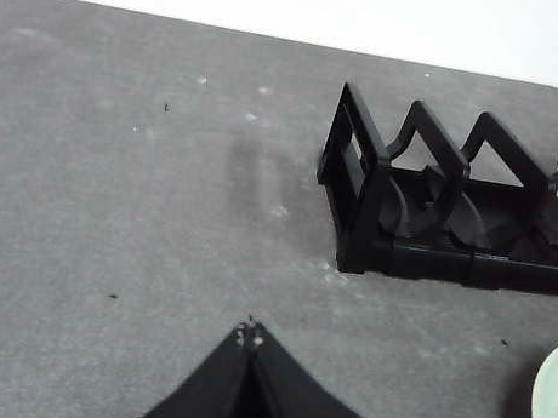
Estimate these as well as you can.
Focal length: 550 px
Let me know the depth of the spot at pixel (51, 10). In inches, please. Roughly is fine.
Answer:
about 24 inches
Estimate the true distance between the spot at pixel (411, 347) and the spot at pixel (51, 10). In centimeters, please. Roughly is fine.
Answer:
about 55 centimeters
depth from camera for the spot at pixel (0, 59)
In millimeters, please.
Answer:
about 482 millimeters
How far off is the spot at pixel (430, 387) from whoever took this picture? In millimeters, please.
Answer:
about 276 millimeters
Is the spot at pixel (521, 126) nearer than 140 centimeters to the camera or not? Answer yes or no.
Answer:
yes
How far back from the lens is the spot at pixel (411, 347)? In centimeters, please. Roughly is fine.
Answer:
about 30 centimeters
